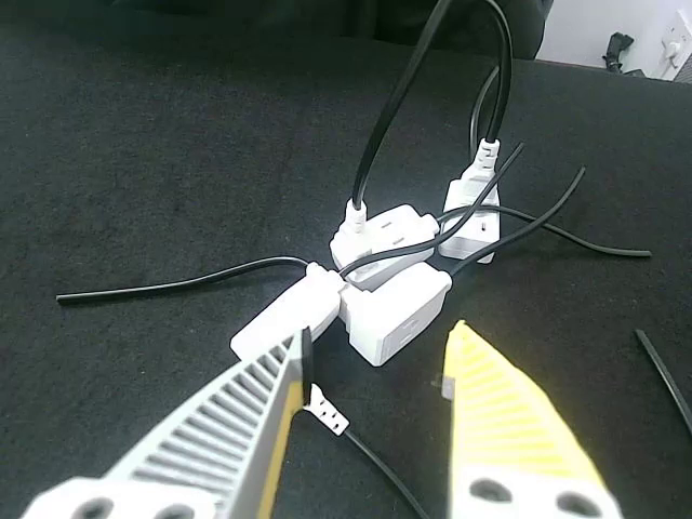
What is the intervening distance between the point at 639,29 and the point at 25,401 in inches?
60.27

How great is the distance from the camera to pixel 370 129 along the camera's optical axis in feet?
1.095

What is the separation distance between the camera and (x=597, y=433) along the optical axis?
216 millimetres

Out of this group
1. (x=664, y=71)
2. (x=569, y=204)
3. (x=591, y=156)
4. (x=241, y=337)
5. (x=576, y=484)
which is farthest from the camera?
(x=664, y=71)

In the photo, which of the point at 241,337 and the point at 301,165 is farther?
the point at 301,165

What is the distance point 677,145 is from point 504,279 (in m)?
0.191

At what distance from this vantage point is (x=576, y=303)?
10.12 inches

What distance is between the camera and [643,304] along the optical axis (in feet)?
0.851

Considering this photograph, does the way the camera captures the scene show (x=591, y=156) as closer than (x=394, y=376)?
No

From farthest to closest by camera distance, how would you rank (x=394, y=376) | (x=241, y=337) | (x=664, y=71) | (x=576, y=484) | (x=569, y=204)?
1. (x=664, y=71)
2. (x=569, y=204)
3. (x=394, y=376)
4. (x=241, y=337)
5. (x=576, y=484)

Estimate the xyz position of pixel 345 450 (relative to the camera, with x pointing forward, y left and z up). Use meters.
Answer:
(0.205, -0.005, -0.082)

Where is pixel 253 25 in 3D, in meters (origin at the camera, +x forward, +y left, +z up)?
(0.406, 0.067, 0.188)

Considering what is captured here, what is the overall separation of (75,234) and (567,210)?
0.282 meters

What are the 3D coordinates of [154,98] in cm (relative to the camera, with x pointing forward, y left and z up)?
(33.9, 12.4, 10.6)

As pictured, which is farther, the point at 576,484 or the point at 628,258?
the point at 628,258

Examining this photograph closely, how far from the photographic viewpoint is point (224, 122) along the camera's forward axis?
0.329 meters

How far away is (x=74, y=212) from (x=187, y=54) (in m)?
0.166

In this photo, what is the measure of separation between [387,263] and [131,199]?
0.501 ft

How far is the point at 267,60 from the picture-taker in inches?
14.83

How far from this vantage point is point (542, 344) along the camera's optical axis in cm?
24.1

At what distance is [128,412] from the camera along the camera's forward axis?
0.209m

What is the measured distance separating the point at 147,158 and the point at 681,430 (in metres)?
0.315

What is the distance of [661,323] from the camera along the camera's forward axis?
25.3 centimetres
